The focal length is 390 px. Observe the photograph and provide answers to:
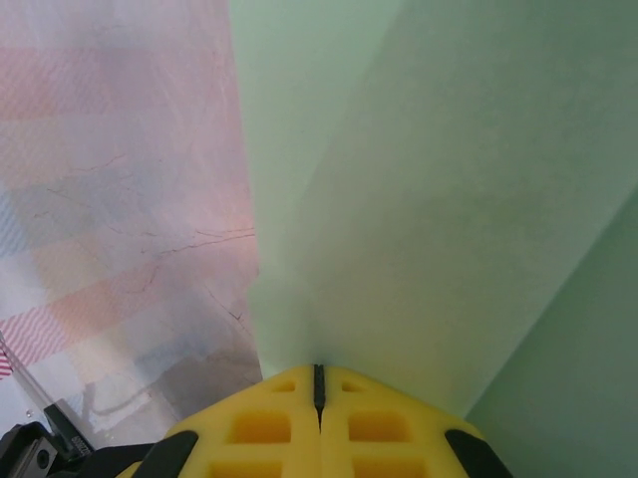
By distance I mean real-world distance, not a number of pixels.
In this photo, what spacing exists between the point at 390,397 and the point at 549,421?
0.084ft

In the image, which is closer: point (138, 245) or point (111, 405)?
point (138, 245)

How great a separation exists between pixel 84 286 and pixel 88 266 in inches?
0.81

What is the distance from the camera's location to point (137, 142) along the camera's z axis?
0.114 meters

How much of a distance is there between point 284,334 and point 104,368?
0.180 metres

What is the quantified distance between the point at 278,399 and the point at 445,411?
0.030 m

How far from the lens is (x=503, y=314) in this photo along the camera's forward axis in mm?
60

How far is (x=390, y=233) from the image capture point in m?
0.069

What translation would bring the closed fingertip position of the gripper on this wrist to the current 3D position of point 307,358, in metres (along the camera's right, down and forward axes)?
(-0.003, -0.006, 0.004)

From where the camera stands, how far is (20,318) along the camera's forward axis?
360 mm

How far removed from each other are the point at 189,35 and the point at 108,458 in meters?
0.119

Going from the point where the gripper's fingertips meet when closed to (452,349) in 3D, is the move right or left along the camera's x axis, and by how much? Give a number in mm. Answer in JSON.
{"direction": "right", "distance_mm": 23}

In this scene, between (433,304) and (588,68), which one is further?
(433,304)

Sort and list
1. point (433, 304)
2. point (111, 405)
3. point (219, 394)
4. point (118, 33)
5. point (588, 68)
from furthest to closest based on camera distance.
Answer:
1. point (111, 405)
2. point (219, 394)
3. point (118, 33)
4. point (433, 304)
5. point (588, 68)

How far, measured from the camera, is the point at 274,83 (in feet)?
0.242

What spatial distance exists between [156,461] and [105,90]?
10.5 centimetres

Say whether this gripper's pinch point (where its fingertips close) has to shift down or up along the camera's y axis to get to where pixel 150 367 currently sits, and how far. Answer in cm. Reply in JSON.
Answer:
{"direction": "down", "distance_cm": 2.2}

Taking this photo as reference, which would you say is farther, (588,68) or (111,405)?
(111,405)

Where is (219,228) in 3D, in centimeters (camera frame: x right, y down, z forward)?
(-2.5, -0.3, 10.2)

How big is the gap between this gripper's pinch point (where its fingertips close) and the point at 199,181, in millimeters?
59

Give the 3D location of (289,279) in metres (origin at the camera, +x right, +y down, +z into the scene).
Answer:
(-0.006, 0.009, 0.091)

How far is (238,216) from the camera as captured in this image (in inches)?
3.73

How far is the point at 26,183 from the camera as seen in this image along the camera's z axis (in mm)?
200

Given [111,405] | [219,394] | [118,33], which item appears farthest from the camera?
[111,405]

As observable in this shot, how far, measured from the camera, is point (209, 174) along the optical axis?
3.80 inches

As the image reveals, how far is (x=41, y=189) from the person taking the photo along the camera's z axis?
18.8cm

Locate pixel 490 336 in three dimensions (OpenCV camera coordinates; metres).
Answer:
(0.029, 0.015, 0.063)
